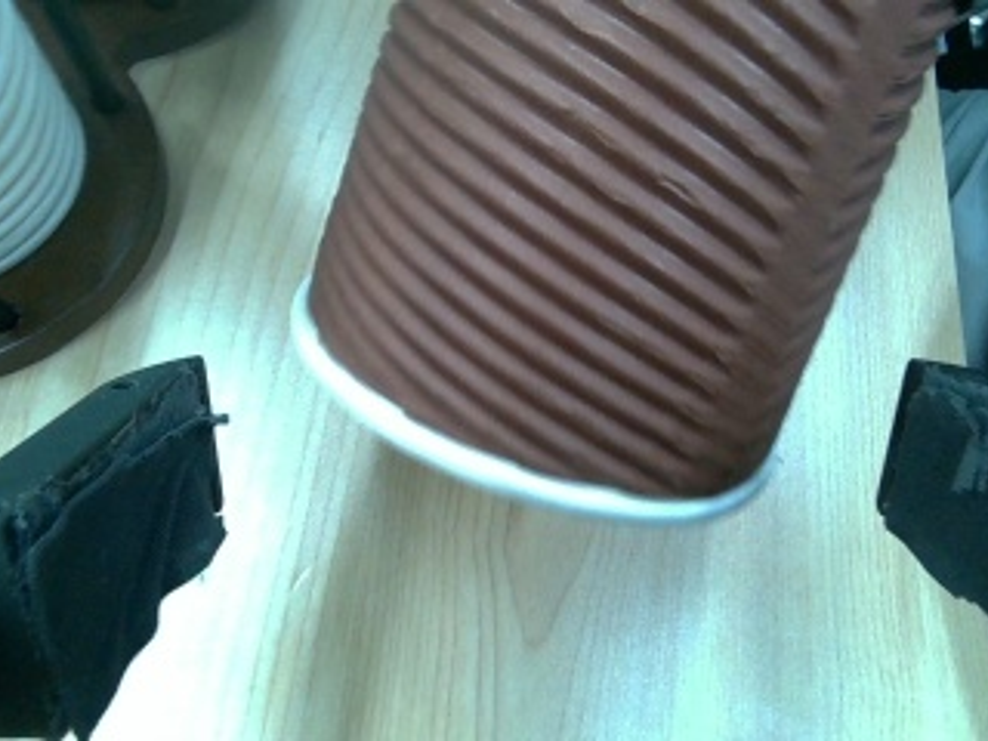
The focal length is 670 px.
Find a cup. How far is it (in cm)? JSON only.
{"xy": [622, 155], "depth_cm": 7.5}
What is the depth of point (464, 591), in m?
0.161
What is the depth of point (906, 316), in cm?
20.7
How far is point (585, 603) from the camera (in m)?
0.164
